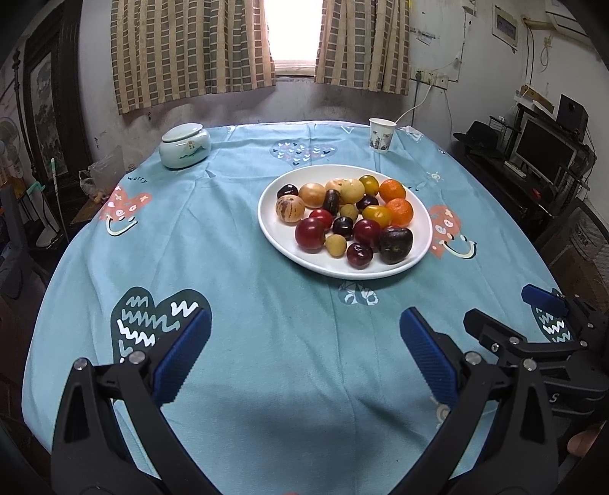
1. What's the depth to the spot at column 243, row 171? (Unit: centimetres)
The camera is 47 cm from the spot at column 243, row 171.
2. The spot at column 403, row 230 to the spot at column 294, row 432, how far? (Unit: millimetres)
My estimate is 246 mm.
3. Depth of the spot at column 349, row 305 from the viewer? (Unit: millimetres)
I'd say 253 mm.
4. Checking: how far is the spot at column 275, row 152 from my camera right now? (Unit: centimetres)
Around 54 cm.
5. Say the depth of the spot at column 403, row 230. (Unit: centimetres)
The camera is 26 cm from the spot at column 403, row 230.
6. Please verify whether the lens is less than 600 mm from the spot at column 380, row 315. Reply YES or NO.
YES.
